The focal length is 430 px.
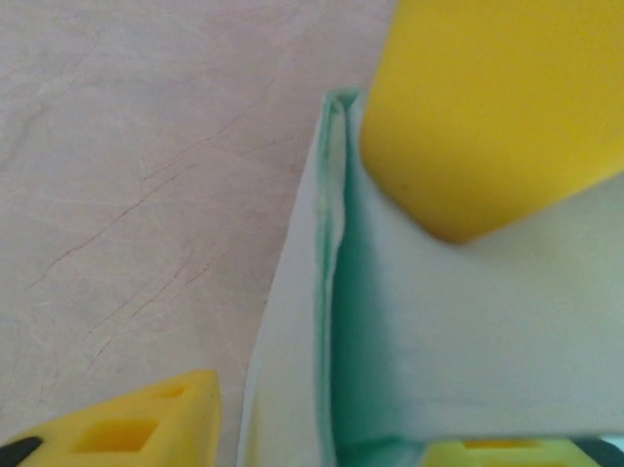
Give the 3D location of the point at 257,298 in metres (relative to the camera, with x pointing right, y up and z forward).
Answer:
(-0.018, -0.022, 0.142)

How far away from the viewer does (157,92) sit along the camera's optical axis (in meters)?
0.188

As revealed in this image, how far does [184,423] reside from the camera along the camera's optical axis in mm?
67

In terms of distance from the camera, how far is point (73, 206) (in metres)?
0.146

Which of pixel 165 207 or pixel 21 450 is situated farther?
pixel 165 207

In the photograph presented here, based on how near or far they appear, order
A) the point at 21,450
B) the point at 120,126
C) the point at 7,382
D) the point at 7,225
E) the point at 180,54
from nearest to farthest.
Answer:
the point at 21,450, the point at 7,382, the point at 7,225, the point at 120,126, the point at 180,54

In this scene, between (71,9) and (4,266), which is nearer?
(4,266)

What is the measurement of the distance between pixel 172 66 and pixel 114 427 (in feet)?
0.581

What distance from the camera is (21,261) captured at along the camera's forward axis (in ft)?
0.430

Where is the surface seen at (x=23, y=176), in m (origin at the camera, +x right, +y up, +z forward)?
(-0.105, 0.021, 0.149)

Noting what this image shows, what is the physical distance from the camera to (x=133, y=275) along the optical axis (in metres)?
0.137

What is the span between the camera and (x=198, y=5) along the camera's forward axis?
0.235 m

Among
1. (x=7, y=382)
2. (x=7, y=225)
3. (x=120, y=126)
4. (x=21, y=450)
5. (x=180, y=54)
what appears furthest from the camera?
(x=180, y=54)

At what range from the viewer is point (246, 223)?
0.158 m

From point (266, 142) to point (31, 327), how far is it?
11.1 centimetres

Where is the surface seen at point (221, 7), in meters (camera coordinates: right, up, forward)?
(-0.052, 0.130, 0.240)

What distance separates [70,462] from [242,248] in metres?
0.099

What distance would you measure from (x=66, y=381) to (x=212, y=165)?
9.3cm

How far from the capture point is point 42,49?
0.620 feet

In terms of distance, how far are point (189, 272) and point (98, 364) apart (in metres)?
0.039

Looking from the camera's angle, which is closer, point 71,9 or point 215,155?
point 215,155

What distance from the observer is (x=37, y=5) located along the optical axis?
0.205m

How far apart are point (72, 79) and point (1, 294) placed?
10.5cm
